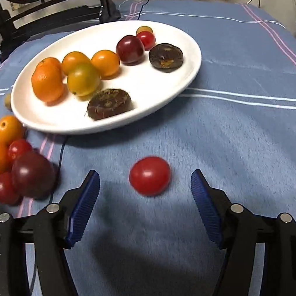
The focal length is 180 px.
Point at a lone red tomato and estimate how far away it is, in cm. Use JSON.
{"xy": [150, 176], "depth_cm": 11.8}
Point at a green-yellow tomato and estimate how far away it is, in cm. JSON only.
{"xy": [83, 79], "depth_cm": 17.7}
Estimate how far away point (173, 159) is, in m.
0.15
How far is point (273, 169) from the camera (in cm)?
12.4
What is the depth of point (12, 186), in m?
0.12
